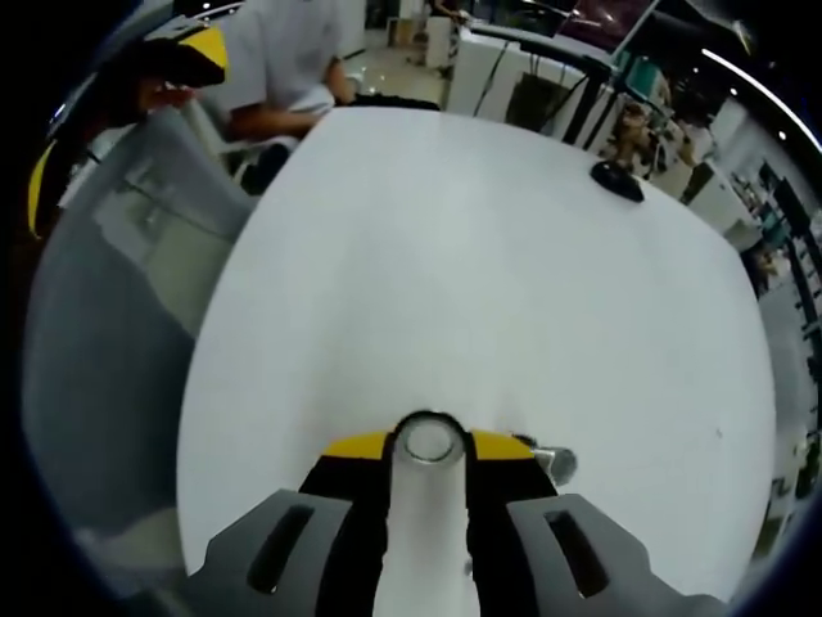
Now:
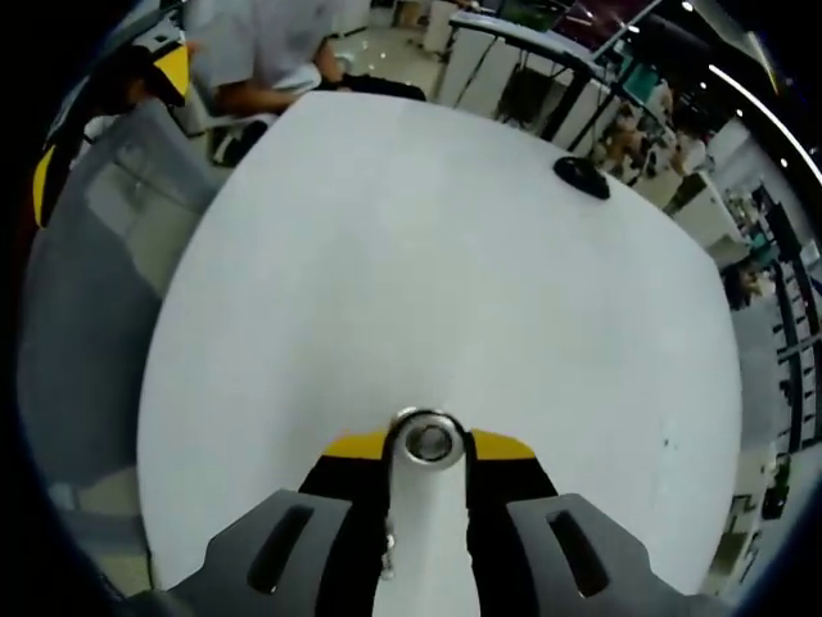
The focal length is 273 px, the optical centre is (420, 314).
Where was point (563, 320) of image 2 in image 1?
[624, 327]
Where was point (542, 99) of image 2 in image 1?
[548, 104]
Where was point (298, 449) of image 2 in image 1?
hidden
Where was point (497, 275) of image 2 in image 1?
[561, 287]
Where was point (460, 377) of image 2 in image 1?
[540, 396]
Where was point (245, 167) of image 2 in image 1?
[277, 186]
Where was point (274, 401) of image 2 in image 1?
hidden
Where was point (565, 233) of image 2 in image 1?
[612, 238]
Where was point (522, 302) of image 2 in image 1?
[587, 313]
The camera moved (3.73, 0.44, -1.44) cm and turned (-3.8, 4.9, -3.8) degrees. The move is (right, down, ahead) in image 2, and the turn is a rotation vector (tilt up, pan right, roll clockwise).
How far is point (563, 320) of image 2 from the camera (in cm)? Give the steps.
In image 1: (624, 327)
Lens distortion: too large to triangulate
Depth by eye ≈ 23.9 cm
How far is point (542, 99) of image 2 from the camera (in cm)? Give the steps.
In image 1: (548, 104)
Lens distortion: too large to triangulate
Depth by eye ≈ 150.9 cm
